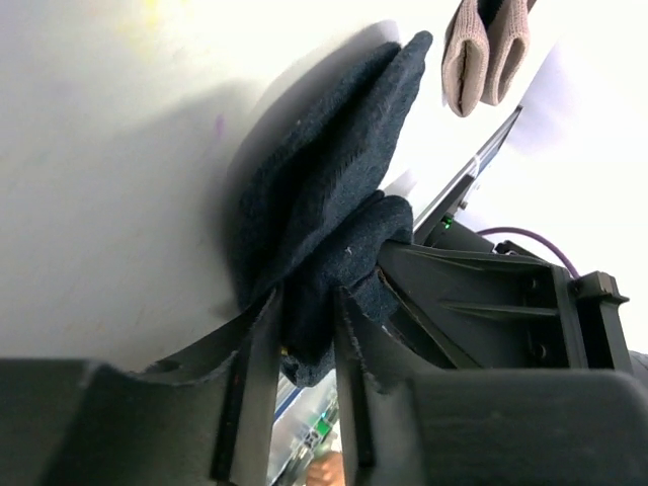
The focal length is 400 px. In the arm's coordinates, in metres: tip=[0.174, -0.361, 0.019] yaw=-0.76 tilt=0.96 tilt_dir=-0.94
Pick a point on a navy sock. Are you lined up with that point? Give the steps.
Navy sock: pixel (314, 203)
Where the gripper would land if it went straight down: (282, 275)
Offset right in the image ~ 0.005 m
Offset up in the image ~ 0.052 m
Image right, in the arm's axes = (cos(yaw), sin(yaw)) = (cos(-0.76), sin(-0.76)) = (0.725, -0.689)
Image up, in the arm's axes = (-sin(yaw), cos(yaw)) = (0.689, 0.725)
Move = offset right * image right + offset up * image up = 0.005 * (0.725, -0.689) + 0.052 * (0.689, 0.725) = (0.039, 0.034) m
New position = tip + move = (0.174, -0.361) + (0.039, 0.034) = (0.213, -0.327) m
Length of the move = sqrt(0.039**2 + 0.034**2) = 0.052 m
Lined up (within 0.02 m)? 0.052 >= 0.02, so no
